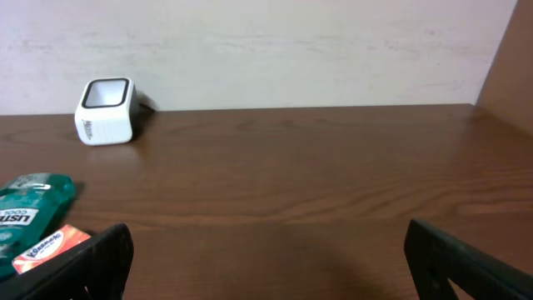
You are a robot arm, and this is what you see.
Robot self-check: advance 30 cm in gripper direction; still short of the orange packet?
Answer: no
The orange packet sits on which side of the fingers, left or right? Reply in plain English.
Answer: It's left for the orange packet.
